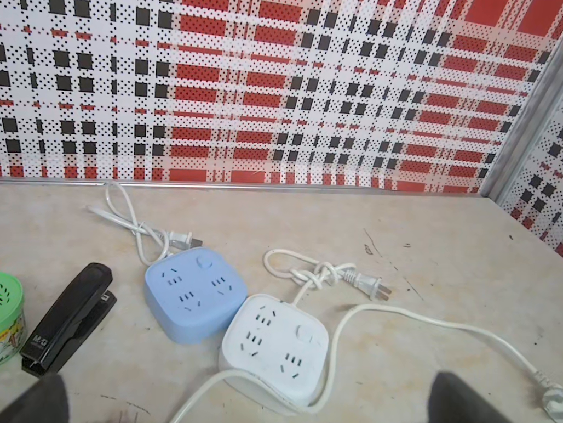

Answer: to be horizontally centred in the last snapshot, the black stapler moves right.
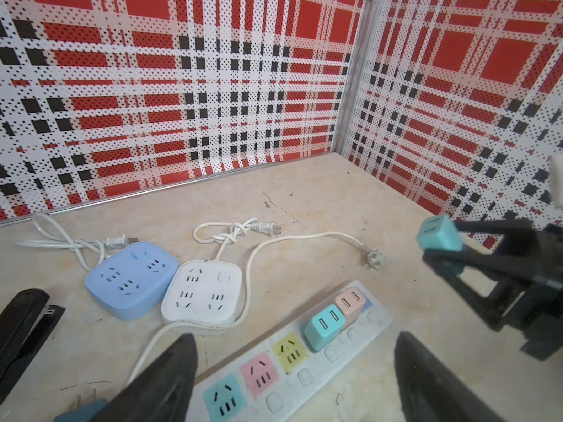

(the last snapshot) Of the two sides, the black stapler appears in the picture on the left.
